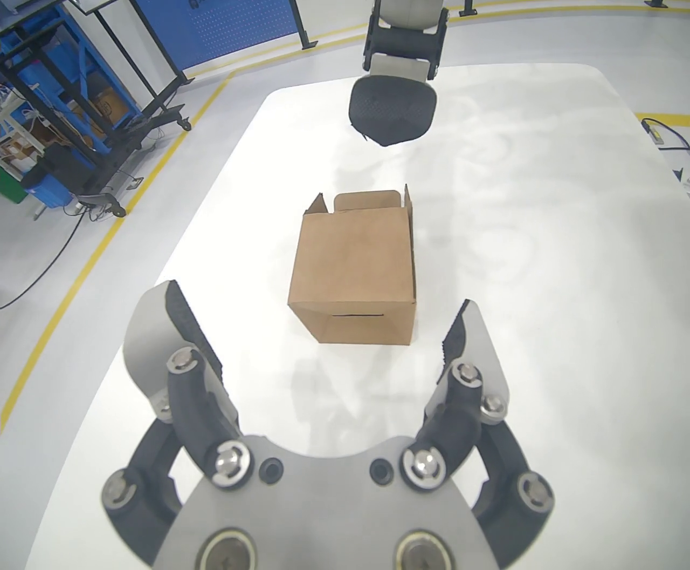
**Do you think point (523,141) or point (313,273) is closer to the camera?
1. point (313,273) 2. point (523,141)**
1

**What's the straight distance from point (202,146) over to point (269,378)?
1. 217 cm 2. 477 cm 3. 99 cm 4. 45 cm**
1

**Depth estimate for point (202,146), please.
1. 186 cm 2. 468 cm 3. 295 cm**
1

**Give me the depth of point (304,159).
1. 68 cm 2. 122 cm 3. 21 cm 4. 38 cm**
4

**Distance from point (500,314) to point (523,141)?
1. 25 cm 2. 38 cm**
1

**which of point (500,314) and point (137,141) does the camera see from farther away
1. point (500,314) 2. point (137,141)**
2

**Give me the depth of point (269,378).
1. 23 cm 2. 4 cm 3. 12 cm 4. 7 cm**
1

